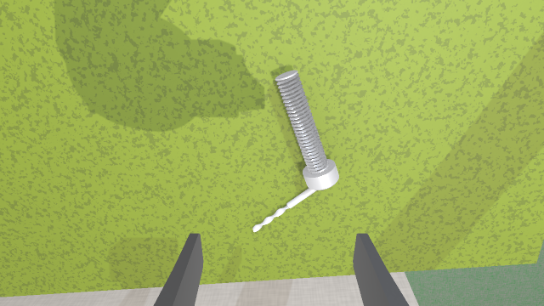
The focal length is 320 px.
what depth is the bolt located at [306, 133] at
I need it in centimeters. No need to be exact. approximately 22 centimetres
Of pixel [471, 293] and pixel [500, 217], which is a longer way from the camera? pixel [471, 293]
Need depth of pixel [25, 59] from the camera. I need it in centimeters. No need to be exact. approximately 22 centimetres
How far into the scene is pixel [507, 142], counting from the camera (centimeters)? No need to be exact. approximately 23 centimetres
Range to pixel [44, 233] (centimeters)? No need to be exact. approximately 29 centimetres
How far does pixel [173, 157] lie from the point of view of this shot (centimeters)? No need to be exact. approximately 25 centimetres
From where this photo was taken, how far away is pixel [76, 287] (centimeters)? No need to be exact. approximately 32 centimetres
